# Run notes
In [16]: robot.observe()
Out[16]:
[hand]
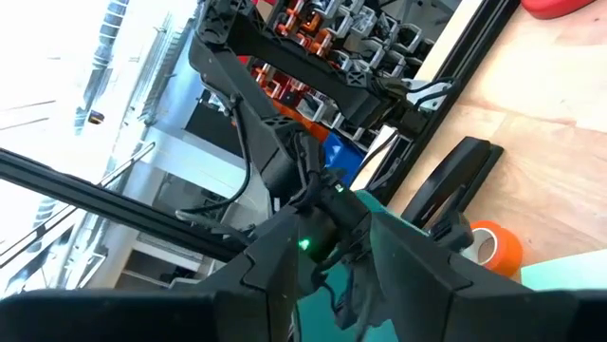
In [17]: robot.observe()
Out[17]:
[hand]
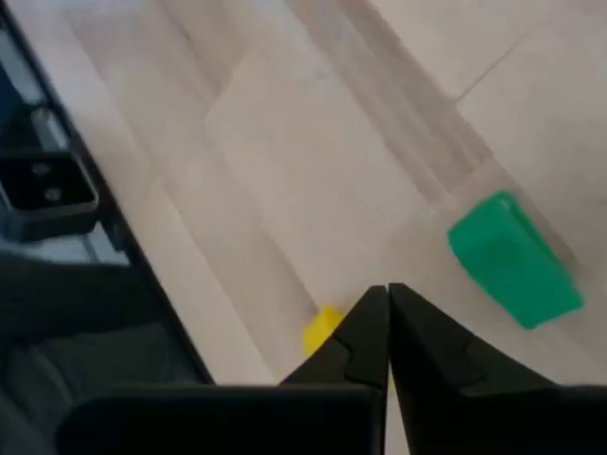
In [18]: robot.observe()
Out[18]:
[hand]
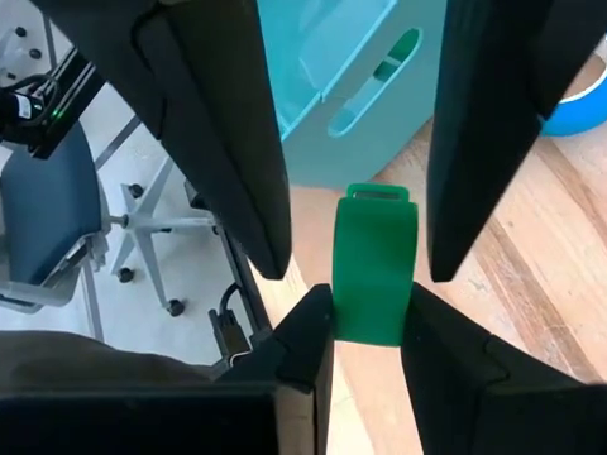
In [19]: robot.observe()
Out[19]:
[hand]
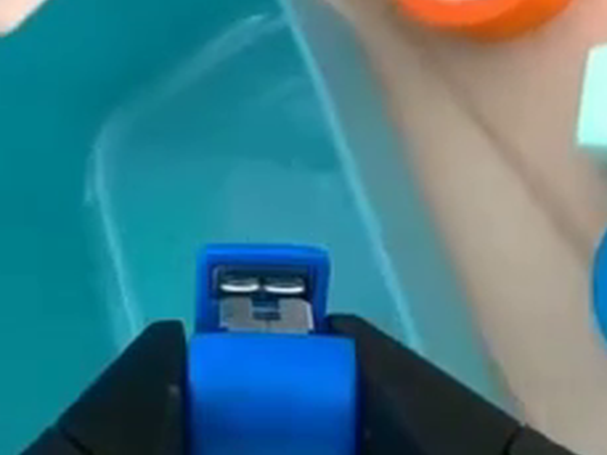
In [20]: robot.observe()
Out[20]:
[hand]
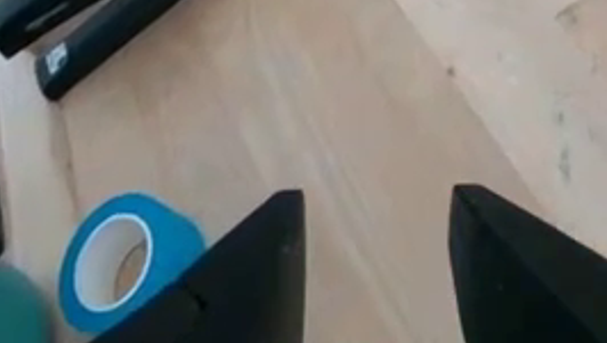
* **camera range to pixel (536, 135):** 0.9 feet
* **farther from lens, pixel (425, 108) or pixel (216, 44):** pixel (216, 44)
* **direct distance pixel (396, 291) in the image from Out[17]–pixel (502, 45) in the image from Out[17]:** 0.3 feet
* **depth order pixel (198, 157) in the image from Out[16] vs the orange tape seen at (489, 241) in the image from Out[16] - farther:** pixel (198, 157) in the image from Out[16]
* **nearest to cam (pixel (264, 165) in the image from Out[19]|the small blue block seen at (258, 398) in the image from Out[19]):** the small blue block seen at (258, 398) in the image from Out[19]
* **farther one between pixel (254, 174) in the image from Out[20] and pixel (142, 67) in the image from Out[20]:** pixel (142, 67) in the image from Out[20]
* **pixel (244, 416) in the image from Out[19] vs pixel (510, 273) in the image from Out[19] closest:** pixel (244, 416) in the image from Out[19]
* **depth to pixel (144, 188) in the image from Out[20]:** 1.2 feet
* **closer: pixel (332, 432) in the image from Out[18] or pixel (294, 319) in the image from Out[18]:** pixel (294, 319) in the image from Out[18]
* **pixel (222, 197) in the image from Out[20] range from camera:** 1.1 feet
